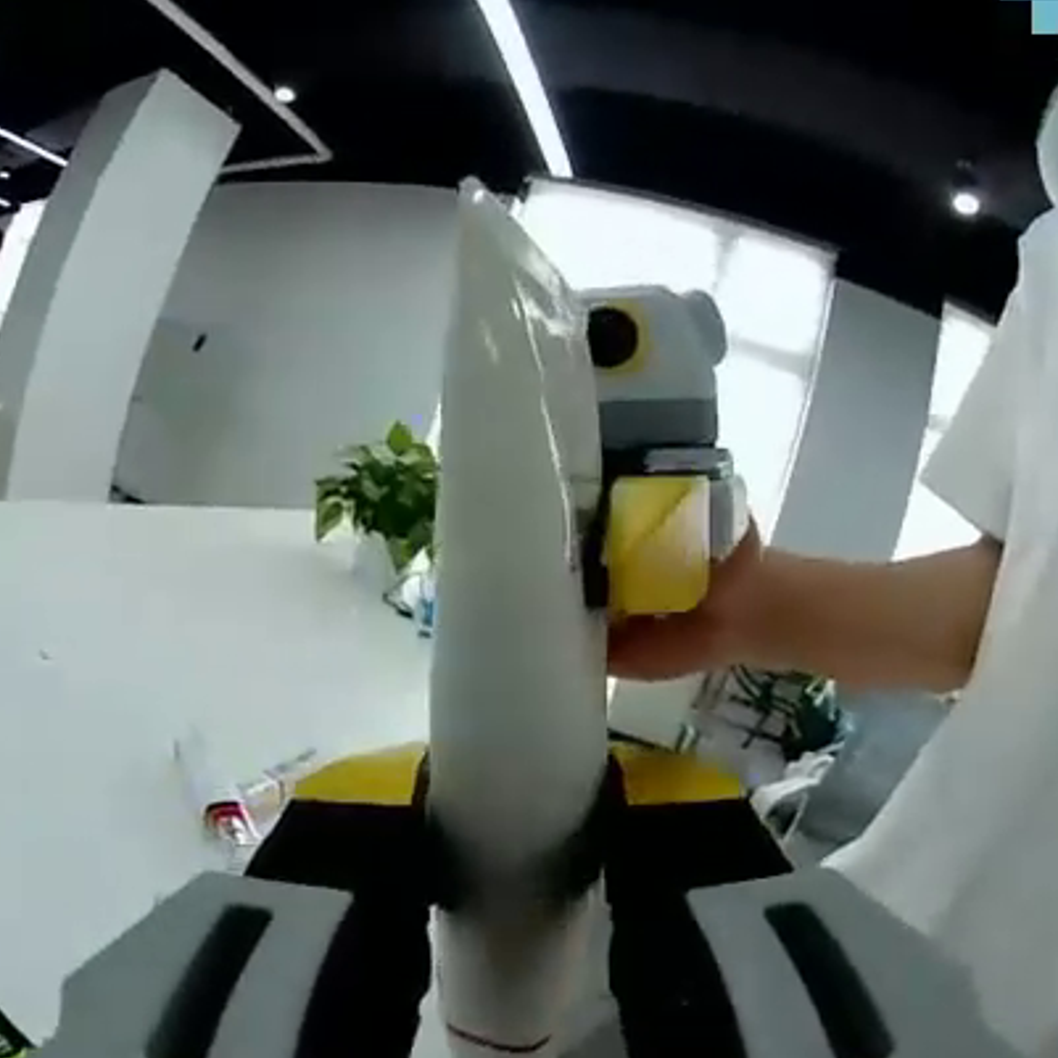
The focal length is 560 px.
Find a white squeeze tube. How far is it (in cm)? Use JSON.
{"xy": [518, 758], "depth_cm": 8.3}
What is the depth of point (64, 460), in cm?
216.4
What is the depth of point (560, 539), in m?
0.088
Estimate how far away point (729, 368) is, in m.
2.491
